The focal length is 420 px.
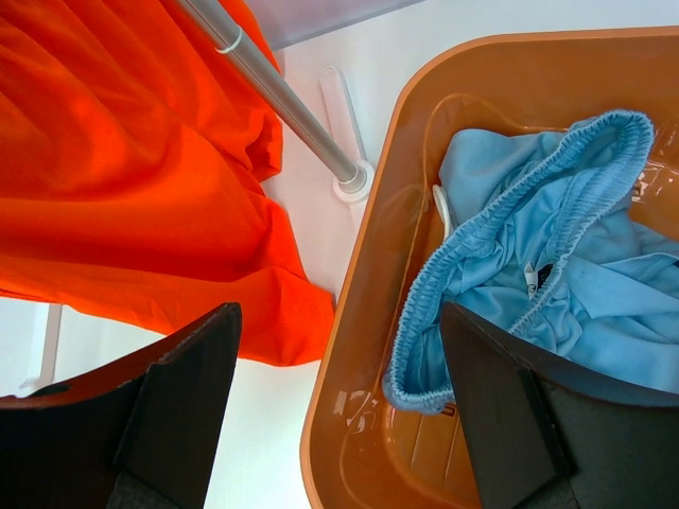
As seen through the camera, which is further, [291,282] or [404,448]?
[291,282]

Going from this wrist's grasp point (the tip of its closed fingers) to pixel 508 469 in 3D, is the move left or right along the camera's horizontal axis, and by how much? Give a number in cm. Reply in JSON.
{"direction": "right", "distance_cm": 3.8}

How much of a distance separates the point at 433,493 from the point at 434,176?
0.297 m

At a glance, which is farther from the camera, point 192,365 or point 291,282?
point 291,282

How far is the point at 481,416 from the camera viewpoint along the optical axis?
109 millimetres

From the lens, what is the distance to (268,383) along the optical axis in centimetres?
48.3

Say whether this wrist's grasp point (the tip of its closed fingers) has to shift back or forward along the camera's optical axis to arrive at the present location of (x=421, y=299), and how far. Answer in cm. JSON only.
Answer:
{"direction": "forward", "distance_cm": 21.2}

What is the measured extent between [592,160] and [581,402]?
0.356 metres

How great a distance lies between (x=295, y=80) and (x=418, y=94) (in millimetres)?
326

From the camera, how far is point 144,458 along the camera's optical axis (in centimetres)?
7.9

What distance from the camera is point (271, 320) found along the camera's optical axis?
42.9cm

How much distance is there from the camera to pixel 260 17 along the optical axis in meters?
0.615

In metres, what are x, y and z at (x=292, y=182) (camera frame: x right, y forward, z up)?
(-0.069, 0.554, 0.101)

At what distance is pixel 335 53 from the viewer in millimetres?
596

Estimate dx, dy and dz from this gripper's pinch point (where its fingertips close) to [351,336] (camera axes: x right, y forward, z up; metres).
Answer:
(0.008, 0.167, -0.040)

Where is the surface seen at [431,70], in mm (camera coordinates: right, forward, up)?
(70, 330, 151)

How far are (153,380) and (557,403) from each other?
7.6 centimetres

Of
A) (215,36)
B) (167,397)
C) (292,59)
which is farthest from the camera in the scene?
(292,59)

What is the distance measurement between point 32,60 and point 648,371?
0.478 m

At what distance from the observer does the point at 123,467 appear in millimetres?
72

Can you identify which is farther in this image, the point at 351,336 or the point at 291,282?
the point at 291,282

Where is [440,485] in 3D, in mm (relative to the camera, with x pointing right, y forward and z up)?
(87, 372, -204)

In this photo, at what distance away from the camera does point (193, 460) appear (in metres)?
0.104

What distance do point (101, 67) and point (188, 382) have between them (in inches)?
11.99

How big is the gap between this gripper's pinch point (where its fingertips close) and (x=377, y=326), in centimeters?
21.4

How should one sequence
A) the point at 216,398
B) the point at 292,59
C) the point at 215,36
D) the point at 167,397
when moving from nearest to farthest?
the point at 167,397 → the point at 216,398 → the point at 215,36 → the point at 292,59

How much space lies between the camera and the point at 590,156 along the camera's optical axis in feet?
1.150
